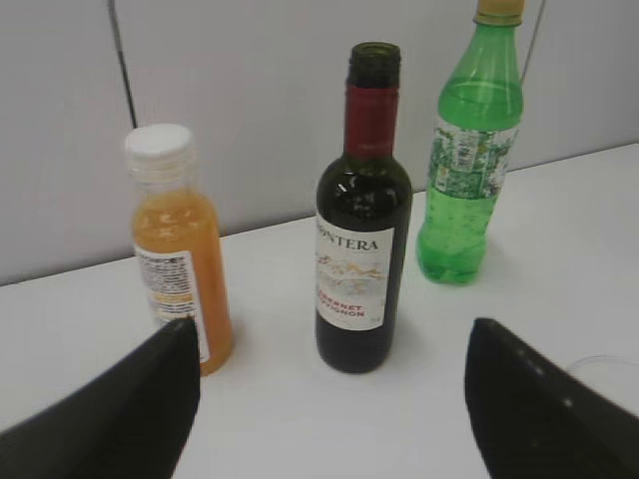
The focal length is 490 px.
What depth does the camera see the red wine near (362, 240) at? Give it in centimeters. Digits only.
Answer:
25.7
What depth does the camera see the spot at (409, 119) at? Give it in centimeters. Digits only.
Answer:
48.7
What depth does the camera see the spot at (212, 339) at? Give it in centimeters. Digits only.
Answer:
29.1
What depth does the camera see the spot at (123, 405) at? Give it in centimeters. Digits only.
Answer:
8.1
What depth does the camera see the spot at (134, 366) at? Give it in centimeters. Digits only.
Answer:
9.2
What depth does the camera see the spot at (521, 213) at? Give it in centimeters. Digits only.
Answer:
47.5
